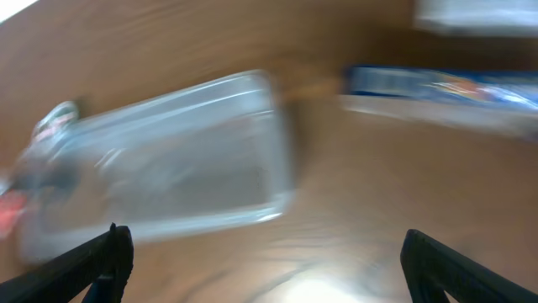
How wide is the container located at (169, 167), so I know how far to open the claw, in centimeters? 19.8 centimetres
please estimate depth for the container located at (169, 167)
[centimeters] 37.4 centimetres
